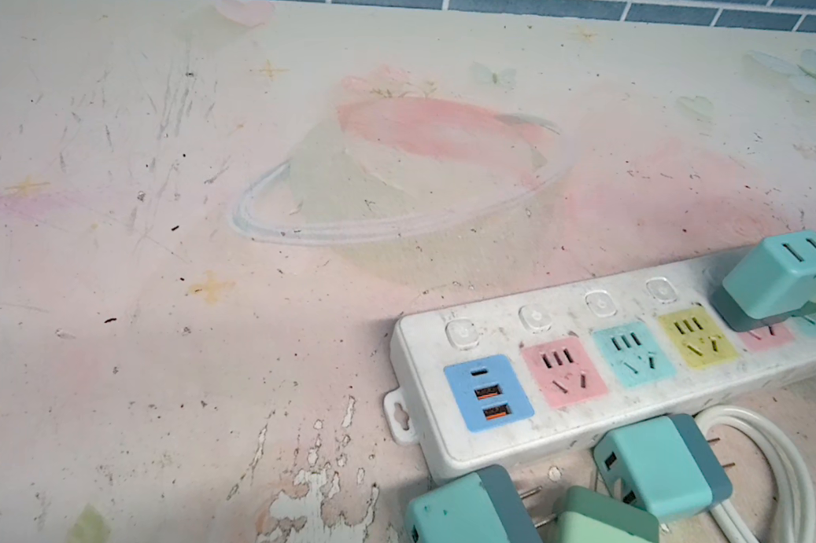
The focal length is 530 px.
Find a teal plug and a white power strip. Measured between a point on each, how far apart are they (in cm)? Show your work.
Teal plug: pixel (658, 456), depth ≈ 24.7 cm
White power strip: pixel (526, 372), depth ≈ 26.1 cm
Gap in the image plane ≈ 6.9 cm
Depth gap = 26.1 - 24.7 = 1.4 cm
Straight-line distance = √(gap in the image plane² + depth gap²) = √(6.9² + 1.4²) = 7.0 cm
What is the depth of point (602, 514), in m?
0.226
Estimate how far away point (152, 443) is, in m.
0.248
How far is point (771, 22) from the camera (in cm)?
67.6
